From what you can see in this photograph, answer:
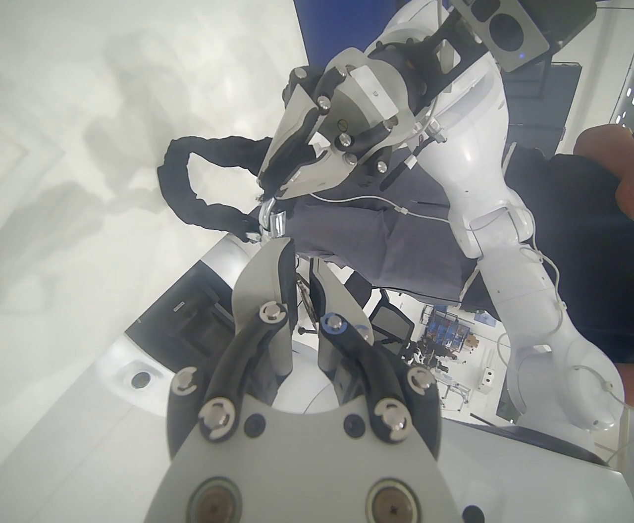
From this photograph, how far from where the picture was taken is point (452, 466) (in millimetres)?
264

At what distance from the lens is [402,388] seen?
2.87 inches

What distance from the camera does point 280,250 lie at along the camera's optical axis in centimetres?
11.8

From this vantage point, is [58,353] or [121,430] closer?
[58,353]

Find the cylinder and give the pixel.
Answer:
[276,225]

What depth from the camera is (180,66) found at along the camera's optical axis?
0.940 ft

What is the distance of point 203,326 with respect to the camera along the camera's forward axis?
2.814 ft

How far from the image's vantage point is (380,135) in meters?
0.147

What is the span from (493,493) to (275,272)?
0.352m

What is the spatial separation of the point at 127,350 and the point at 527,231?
93.4cm

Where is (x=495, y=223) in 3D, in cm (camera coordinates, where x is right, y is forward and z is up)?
(30.1, 36.8, 6.1)

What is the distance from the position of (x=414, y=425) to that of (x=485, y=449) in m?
0.338

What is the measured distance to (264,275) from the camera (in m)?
0.108

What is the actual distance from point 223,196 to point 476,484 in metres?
0.509

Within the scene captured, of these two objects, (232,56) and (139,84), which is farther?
(232,56)

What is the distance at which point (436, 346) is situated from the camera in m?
5.190

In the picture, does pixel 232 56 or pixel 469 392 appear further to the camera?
pixel 469 392

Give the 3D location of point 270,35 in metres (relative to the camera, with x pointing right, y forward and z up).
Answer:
(-0.062, 0.366, 0.368)
